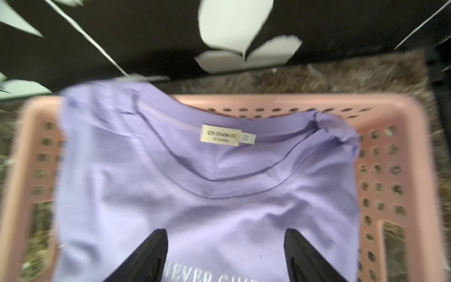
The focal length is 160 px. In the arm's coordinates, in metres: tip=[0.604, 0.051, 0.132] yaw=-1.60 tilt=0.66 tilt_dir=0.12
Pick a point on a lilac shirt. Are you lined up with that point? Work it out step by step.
Lilac shirt: pixel (143, 179)
Where the gripper would land if lowered vertically: (230, 218)
Gap right in the picture ≈ -0.079 m
Gap up in the picture ≈ 0.030 m
Picture right, in the arm's axes = (cos(yaw), sin(yaw)) = (cos(-1.60), sin(-1.60)) = (-0.029, -1.000)
Picture up, in the arm's axes = (-sin(yaw), cos(yaw)) = (1.000, -0.029)
Move = gap right × picture right + gap up × picture up = -0.079 × (-0.029, -1.000) + 0.030 × (1.000, -0.029) = (0.032, 0.078) m
New position = tip + move = (0.604, 0.051) + (0.032, 0.078) = (0.636, 0.129) m
Distance to move = √(0.032² + 0.078²) = 0.084 m
Lined up (within 0.02 m)? 0.084 ≥ 0.02, so no
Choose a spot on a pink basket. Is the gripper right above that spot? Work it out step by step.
Pink basket: pixel (393, 163)
Where the gripper would land if lowered vertically: (230, 218)
Gap right in the picture ≈ 0.130 m
Gap up in the picture ≈ 0.043 m
Picture right, in the arm's axes = (cos(yaw), sin(yaw)) = (cos(-1.60), sin(-1.60)) = (-0.029, -1.000)
Picture up, in the arm's axes = (-sin(yaw), cos(yaw)) = (1.000, -0.029)
Move = gap right × picture right + gap up × picture up = 0.130 × (-0.029, -1.000) + 0.043 × (1.000, -0.029) = (0.039, -0.131) m
New position = tip + move = (0.604, 0.051) + (0.039, -0.131) = (0.643, -0.080) m
Distance to move = √(0.039² + (-0.131)²) = 0.137 m
Lined up (within 0.02 m)? 0.137 ≥ 0.02, so no
